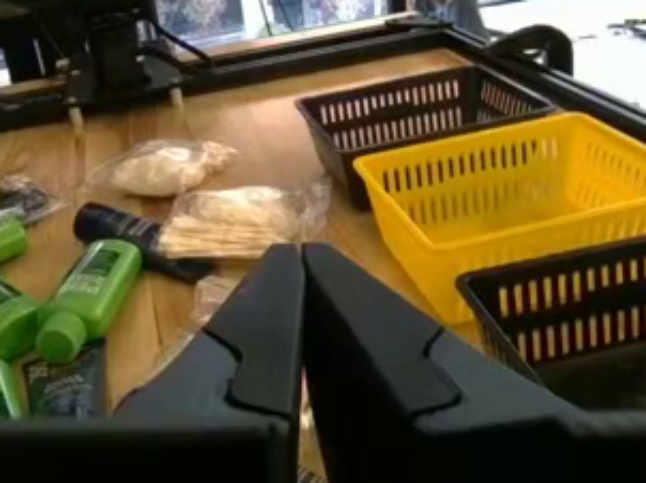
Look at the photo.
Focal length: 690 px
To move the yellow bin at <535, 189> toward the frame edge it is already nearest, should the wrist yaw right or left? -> left
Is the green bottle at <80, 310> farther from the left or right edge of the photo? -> right
